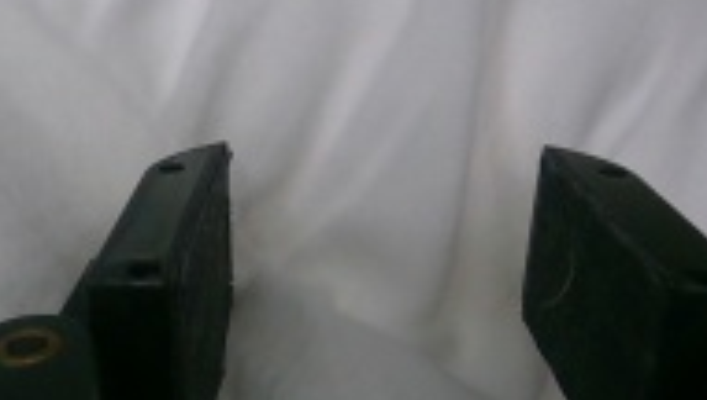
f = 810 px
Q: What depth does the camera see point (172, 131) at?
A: Point (172, 131) sits about 18.9 cm away.
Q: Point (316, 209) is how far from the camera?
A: 18.3 cm.
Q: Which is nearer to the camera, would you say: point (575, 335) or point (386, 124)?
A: Pretty sure it's point (575, 335).
